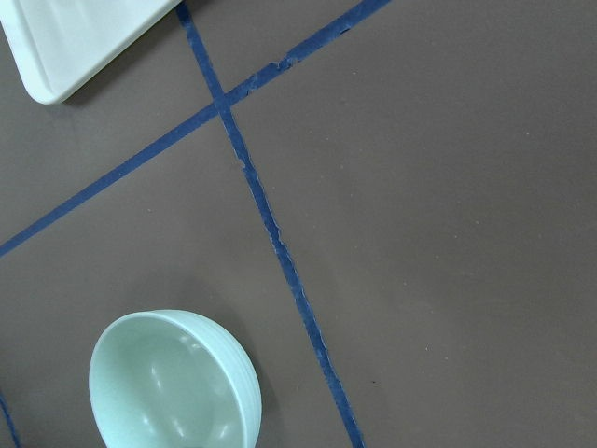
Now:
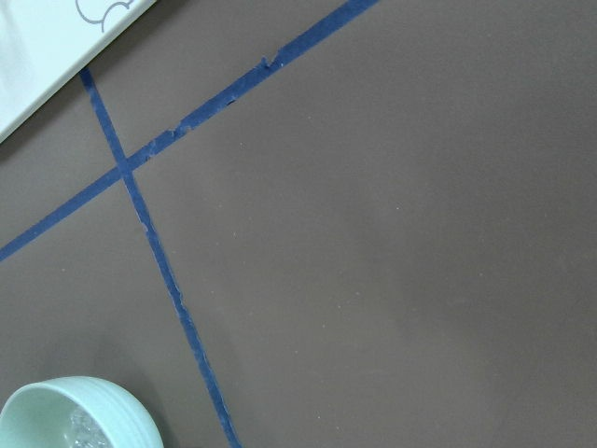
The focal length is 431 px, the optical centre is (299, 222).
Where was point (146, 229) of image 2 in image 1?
[244, 165]
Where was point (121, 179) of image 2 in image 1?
[218, 115]
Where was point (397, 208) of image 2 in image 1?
[526, 134]
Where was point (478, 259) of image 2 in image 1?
out of view
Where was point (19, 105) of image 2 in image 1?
[107, 43]
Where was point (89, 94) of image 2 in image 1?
[185, 29]
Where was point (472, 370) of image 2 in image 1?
out of view
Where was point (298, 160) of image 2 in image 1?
[418, 87]
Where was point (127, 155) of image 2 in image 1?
[225, 90]
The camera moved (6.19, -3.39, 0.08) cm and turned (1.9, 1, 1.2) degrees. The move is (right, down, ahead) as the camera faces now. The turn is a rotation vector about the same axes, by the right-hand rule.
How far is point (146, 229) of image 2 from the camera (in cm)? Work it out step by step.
In image 1: (244, 165)
Lens distortion: small
Corrected for the turn = (244, 165) rotated by (-1.9, -1, -1.2) degrees = (236, 181)
Disparity in x = 236 - 146 = 90 px
Pixels from centre = 236 - 299 = -63 px
Depth = (focal length × move right - pixels from centre × move ahead) / disparity = (431 × 6.19 - (-63) × 0.08) / 90 = (2667.89 - (-5.04)) / 90 = 2672.93 / 90 = 29.7 cm
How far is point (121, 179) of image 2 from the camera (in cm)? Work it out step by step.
In image 1: (218, 115)
Lens distortion: small
Corrected for the turn = (218, 115) rotated by (-1.9, -1, -1.2) degrees = (209, 131)
Disparity in x = 209 - 121 = 88 px
Pixels from centre = 209 - 299 = -90 px
Depth = (focal length × move right - pixels from centre × move ahead) / disparity = (431 × 6.19 - (-90) × 0.08) / 88 = (2667.89 - (-7.2)) / 88 = 2675.09 / 88 = 30.4 cm
